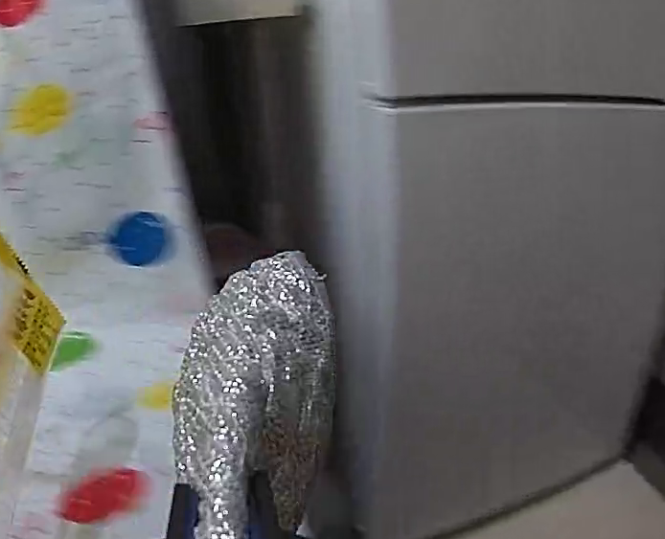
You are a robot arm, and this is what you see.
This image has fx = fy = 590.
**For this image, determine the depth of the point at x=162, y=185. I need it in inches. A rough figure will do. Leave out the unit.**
18

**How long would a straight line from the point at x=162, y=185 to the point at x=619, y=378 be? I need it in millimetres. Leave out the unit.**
701

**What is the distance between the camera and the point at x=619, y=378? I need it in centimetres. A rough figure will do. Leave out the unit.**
80

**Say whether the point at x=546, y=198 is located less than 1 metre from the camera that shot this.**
yes

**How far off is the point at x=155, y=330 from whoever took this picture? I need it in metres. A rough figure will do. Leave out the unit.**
0.46

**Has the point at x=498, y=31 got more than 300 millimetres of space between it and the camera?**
yes

